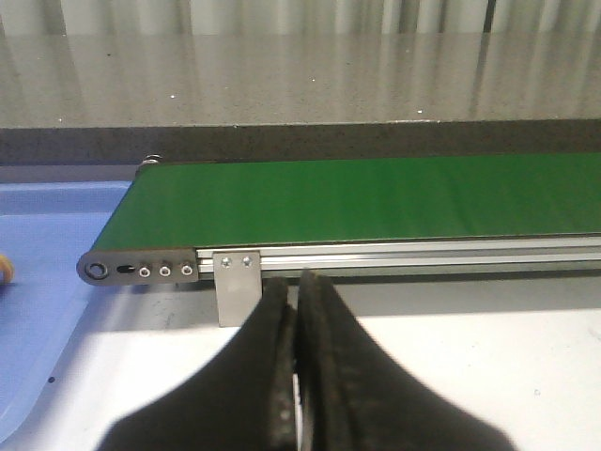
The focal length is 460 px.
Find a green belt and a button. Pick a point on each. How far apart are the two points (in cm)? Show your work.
Green belt: at (377, 194), depth ≈ 39.6 cm
Button: at (5, 270), depth ≈ 38.6 cm
Gap in the image plane ≈ 31.8 cm
Depth gap = 39.6 - 38.6 = 1.0 cm
Straight-line distance = √(gap in the image plane² + depth gap²) = √(31.8² + 1.0²) = 31.8 cm
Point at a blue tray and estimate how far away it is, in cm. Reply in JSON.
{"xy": [46, 245], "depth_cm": 45.5}
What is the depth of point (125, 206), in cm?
38.3
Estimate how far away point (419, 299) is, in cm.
38.6
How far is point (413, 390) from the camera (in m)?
0.069
